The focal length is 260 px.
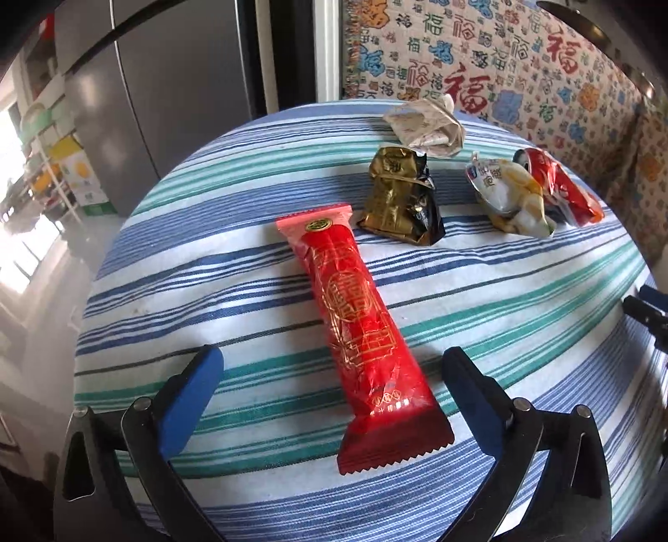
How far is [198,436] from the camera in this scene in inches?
3.15

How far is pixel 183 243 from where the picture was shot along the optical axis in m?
0.140

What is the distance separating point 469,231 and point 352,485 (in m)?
0.156

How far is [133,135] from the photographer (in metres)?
0.499

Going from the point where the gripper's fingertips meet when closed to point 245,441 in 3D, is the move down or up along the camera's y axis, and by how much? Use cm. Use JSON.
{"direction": "down", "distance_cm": 2.9}

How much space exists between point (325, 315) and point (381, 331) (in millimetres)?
23

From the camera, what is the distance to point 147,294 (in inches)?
4.65

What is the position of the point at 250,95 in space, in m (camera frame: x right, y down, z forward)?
(-0.176, -0.397, 0.439)

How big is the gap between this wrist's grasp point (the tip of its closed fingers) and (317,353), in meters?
0.027

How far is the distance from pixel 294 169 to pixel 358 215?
7.2 centimetres

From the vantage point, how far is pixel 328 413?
9.0 cm

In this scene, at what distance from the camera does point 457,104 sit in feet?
1.391

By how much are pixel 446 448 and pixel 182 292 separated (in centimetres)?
14.5

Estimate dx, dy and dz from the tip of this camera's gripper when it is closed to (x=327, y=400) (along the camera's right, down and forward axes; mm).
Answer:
(-1, 13, -38)

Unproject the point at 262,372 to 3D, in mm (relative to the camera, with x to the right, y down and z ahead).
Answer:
(-28, 39, 99)

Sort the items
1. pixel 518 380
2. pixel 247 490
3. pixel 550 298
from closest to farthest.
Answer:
pixel 247 490
pixel 518 380
pixel 550 298

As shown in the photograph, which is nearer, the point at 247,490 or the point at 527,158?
the point at 247,490

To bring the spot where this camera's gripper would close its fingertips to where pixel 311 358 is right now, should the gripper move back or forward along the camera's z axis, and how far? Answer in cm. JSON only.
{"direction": "back", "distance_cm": 2.8}

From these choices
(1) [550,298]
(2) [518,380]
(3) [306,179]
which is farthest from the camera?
(3) [306,179]

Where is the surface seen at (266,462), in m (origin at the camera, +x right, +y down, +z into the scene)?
(-0.025, 0.071, 0.077)

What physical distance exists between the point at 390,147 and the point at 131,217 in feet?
0.680

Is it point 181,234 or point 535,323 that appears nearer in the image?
point 535,323

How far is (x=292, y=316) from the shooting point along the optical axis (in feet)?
0.374

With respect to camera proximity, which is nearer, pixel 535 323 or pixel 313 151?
pixel 535 323

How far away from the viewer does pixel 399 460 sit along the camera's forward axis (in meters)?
0.067

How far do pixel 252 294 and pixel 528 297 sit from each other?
0.155 metres

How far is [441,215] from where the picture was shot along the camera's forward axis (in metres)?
0.156
